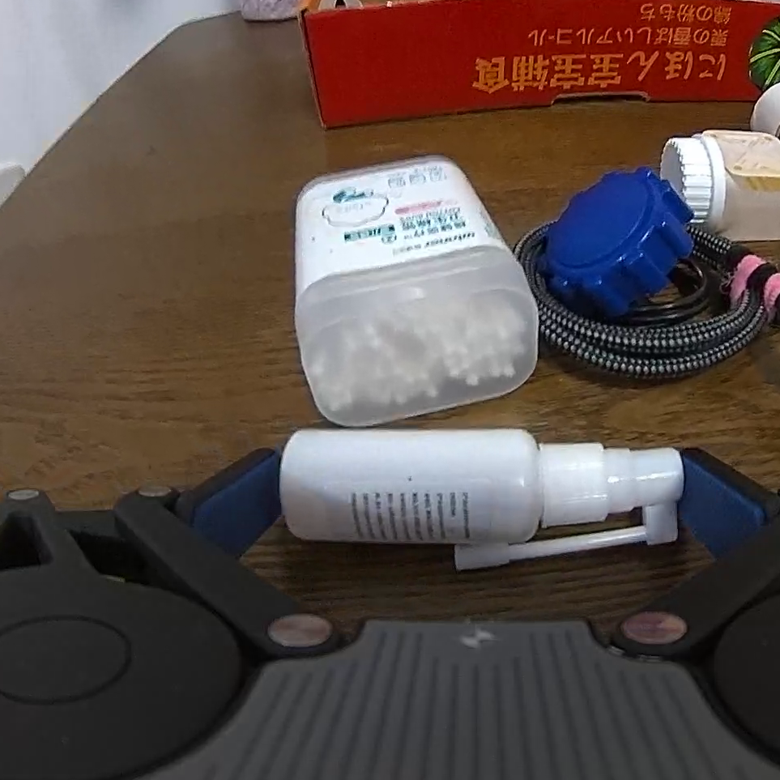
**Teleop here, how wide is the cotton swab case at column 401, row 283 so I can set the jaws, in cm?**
Maybe 6.2 cm.

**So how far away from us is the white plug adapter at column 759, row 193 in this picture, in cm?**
Maybe 22.1 cm.

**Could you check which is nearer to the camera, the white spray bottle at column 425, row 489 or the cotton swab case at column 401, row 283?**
Looks like the white spray bottle.

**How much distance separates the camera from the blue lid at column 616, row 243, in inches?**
7.1 in from the camera.

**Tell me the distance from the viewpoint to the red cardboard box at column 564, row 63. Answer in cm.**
I'd estimate 31.6 cm.

